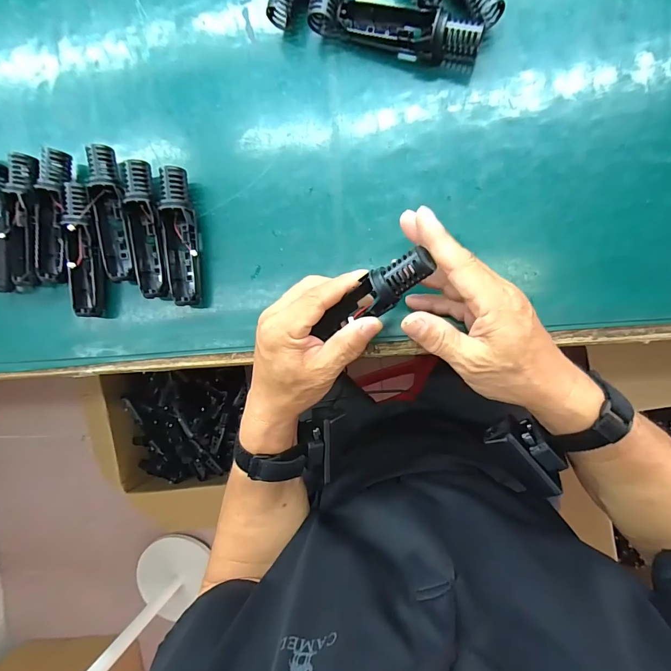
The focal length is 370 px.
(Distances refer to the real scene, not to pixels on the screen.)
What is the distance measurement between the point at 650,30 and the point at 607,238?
0.164m

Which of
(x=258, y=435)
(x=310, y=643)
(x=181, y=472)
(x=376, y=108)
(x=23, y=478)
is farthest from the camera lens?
(x=23, y=478)

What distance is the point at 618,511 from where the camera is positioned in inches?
10.96

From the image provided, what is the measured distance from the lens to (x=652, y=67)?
29.9cm

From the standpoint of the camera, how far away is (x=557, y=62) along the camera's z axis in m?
0.316

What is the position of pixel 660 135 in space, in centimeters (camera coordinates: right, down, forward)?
(26.8, -16.3, 30.0)

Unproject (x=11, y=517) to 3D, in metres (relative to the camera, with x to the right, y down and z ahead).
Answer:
(-1.168, 0.665, 1.382)

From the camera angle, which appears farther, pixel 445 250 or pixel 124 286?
pixel 124 286

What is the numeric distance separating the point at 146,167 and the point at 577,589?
474mm

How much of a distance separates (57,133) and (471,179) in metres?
0.409

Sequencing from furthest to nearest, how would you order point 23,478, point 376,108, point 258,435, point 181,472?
point 23,478
point 181,472
point 376,108
point 258,435

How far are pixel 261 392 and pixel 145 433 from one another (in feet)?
2.770

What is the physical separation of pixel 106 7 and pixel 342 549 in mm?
551

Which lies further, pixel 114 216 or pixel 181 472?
pixel 181 472

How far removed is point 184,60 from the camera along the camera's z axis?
0.382 metres

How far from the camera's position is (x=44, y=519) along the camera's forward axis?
1459 mm

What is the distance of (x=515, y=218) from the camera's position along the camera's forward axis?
32.2 centimetres

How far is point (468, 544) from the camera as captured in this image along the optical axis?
0.254 metres

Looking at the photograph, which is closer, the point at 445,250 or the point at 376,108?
the point at 445,250

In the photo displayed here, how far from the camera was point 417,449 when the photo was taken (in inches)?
17.62

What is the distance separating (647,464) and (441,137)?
30.8cm

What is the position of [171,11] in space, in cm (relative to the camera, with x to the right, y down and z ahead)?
(-15.2, -30.3, 38.6)

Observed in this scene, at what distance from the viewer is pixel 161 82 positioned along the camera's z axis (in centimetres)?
38.8
